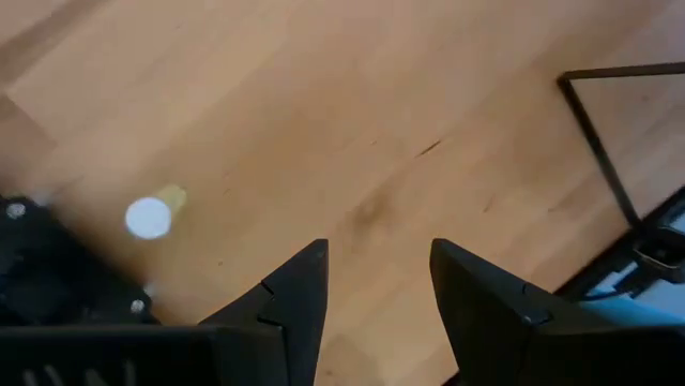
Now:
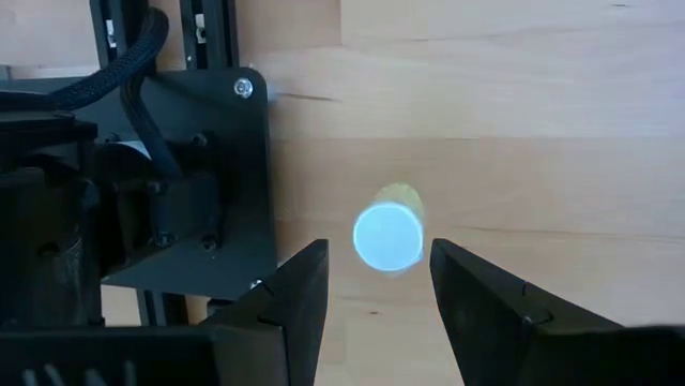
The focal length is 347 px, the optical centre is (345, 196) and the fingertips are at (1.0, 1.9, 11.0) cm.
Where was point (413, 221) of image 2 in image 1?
[160, 204]
